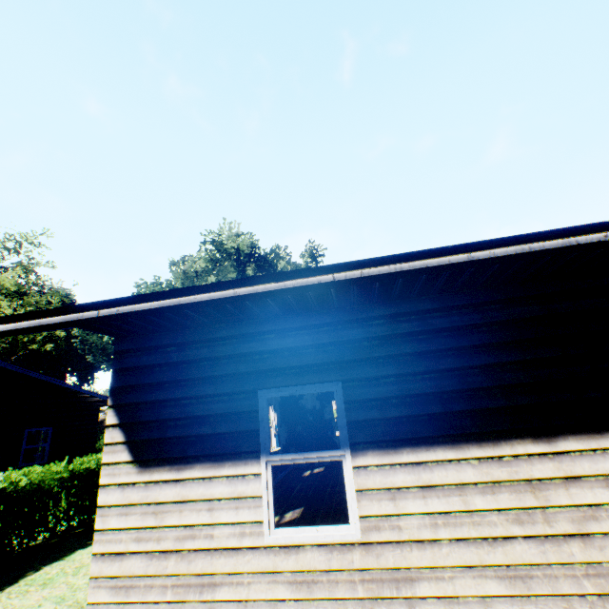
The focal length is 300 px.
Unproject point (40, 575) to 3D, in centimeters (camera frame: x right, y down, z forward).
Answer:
(-654, 670, 754)

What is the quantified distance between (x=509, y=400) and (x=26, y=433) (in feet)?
63.5

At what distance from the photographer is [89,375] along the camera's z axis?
65.5 meters

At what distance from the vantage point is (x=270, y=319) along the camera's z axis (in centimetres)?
406

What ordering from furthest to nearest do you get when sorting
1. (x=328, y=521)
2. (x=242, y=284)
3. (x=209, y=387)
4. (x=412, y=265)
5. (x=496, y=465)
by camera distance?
1. (x=328, y=521)
2. (x=209, y=387)
3. (x=496, y=465)
4. (x=242, y=284)
5. (x=412, y=265)

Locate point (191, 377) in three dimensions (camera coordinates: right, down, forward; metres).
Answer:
(-1.48, 0.96, 4.00)

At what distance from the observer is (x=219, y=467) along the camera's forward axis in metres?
3.60

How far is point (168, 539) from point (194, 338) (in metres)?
2.31

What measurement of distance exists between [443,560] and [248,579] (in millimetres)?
2010

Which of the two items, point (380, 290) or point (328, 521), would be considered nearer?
point (380, 290)

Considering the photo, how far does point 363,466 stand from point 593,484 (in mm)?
2217

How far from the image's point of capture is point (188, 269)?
4131cm

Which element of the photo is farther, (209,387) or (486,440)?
(209,387)

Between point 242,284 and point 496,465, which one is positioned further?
point 496,465

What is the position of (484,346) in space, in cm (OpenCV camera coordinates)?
(209, 49, 352)

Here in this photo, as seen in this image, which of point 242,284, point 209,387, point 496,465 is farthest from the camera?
point 209,387

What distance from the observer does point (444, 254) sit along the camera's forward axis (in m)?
2.63

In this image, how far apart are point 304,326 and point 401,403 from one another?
146 centimetres

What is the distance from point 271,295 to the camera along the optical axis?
9.70 feet

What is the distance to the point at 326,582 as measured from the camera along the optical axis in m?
3.10

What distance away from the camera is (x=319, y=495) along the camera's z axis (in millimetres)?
8344

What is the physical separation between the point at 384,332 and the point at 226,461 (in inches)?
96.1

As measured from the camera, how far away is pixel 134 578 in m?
3.40
